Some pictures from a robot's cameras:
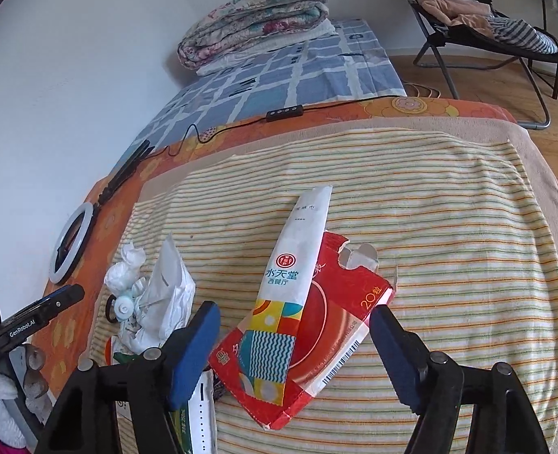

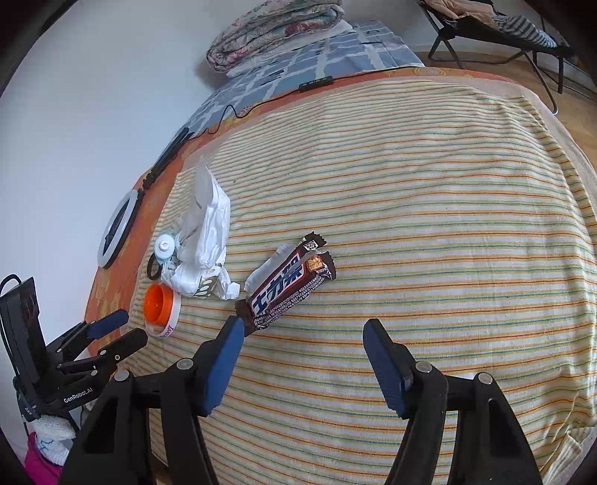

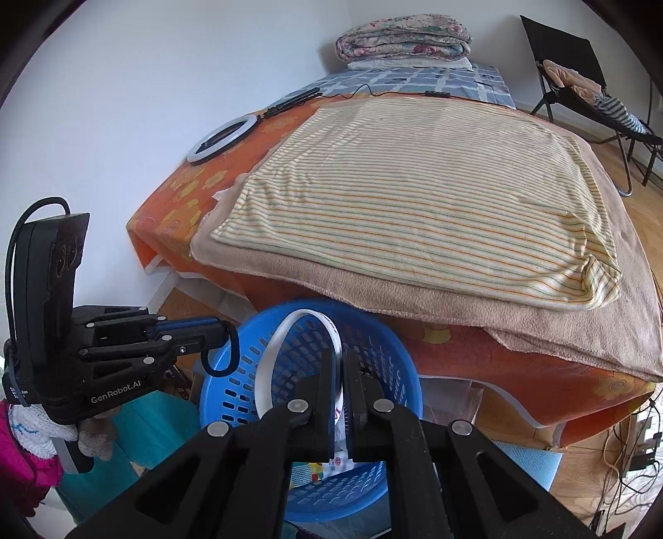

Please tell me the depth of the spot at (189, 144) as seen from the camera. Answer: 70.3 centimeters.
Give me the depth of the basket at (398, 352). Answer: 23.8 centimeters.
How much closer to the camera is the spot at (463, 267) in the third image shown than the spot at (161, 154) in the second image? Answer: 57.5 centimeters.
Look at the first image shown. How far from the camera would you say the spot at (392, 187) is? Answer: 23.3 centimeters.
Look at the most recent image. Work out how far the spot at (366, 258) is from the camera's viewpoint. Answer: 24.1 centimeters.
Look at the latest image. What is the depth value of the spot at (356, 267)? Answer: 23.5 centimeters.
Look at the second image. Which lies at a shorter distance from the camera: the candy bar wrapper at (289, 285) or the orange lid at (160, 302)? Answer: The candy bar wrapper.
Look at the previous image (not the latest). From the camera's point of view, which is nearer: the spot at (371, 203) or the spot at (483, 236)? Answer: The spot at (483, 236).
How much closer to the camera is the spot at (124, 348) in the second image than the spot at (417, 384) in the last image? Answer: 7.2 centimeters.
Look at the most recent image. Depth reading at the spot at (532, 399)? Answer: 23.5 centimeters.
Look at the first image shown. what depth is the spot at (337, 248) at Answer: 19.4 centimeters.
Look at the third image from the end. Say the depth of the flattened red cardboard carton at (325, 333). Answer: 15.7 centimeters.
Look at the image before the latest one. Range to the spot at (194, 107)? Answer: 91.6 centimeters.
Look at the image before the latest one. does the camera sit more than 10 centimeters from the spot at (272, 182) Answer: Yes.
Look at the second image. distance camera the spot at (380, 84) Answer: 22.9 centimeters.
